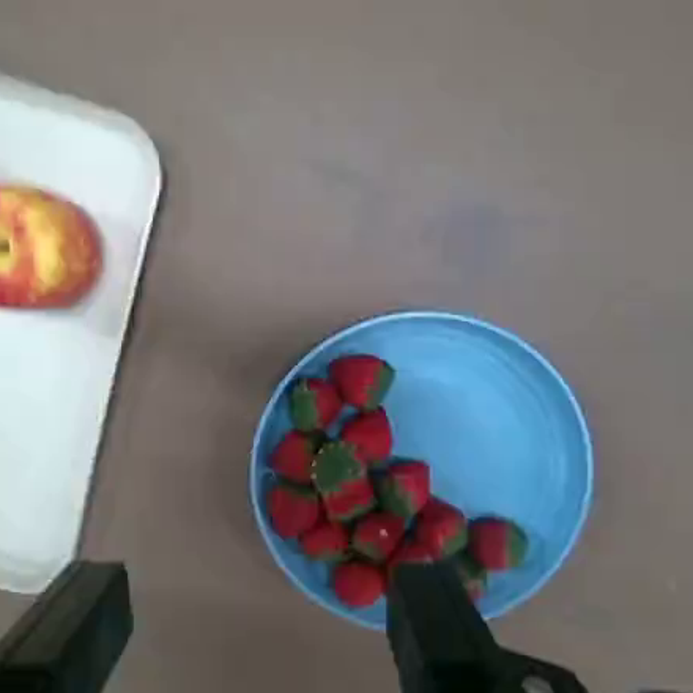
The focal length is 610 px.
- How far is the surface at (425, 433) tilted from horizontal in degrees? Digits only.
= 1
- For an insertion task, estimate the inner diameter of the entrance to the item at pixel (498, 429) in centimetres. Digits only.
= 19
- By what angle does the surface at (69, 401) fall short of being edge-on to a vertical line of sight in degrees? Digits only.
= 90
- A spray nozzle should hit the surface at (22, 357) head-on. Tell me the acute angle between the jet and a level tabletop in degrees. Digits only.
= 89
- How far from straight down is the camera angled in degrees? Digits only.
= 8
